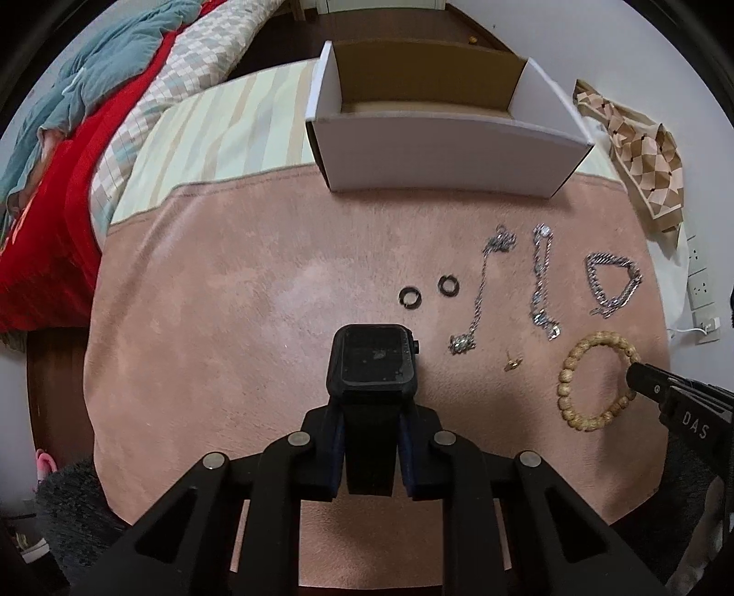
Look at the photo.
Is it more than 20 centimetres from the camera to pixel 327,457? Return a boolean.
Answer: False
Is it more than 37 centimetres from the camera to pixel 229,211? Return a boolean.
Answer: False
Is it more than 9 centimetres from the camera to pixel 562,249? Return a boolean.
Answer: True
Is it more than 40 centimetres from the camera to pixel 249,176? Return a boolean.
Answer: False
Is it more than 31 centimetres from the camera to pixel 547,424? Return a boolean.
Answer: False
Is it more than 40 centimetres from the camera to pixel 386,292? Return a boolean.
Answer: False
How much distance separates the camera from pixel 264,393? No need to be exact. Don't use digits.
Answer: Sixteen centimetres.
